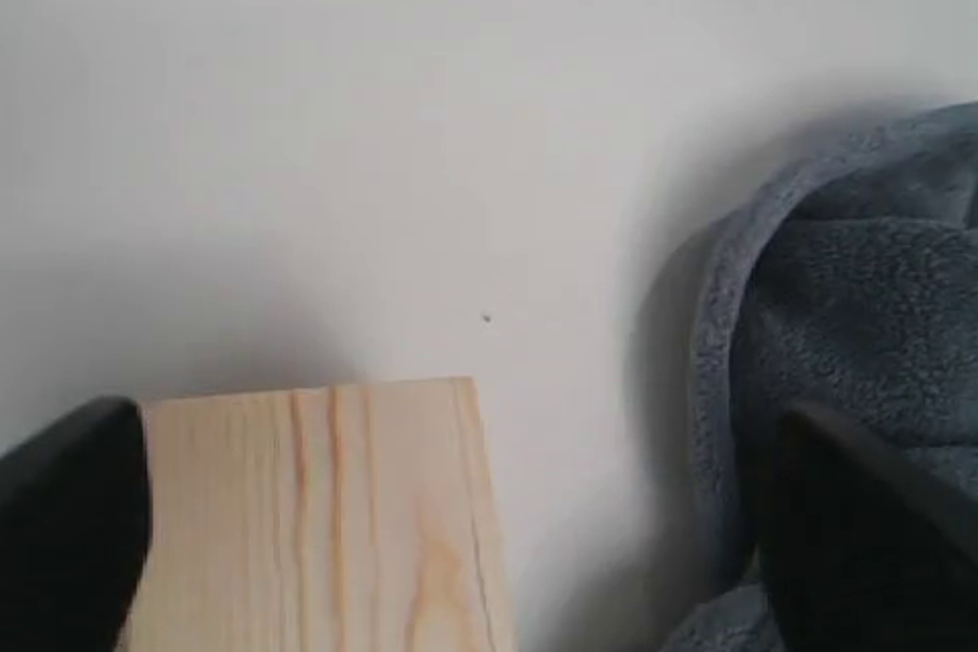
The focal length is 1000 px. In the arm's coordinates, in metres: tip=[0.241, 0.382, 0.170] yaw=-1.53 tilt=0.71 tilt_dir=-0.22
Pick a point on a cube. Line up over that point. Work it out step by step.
Cube: pixel (321, 571)
Where the gripper would land: (337, 547)
Gap right in the picture ≈ -0.003 m
Gap up in the picture ≈ -0.005 m
Picture right, in the arm's axes = (cos(yaw), sin(yaw)) = (cos(-1.53), sin(-1.53)) = (0.041, -0.999)
Picture up, in the arm's axes = (-sin(yaw), cos(yaw)) = (0.999, 0.041)
Move = gap right × picture right + gap up × picture up = -0.003 × (0.041, -0.999) + (-0.005) × (0.999, 0.041) = (-0.005, 0.003) m
Target = tip + move = (0.241, 0.382) + (-0.005, 0.003) = (0.236, 0.385) m
Distance to move = √((-0.005)² + 0.003²) = 0.006 m
Lined up already (within 0.02 m)? 0.006 < 0.02, so yes
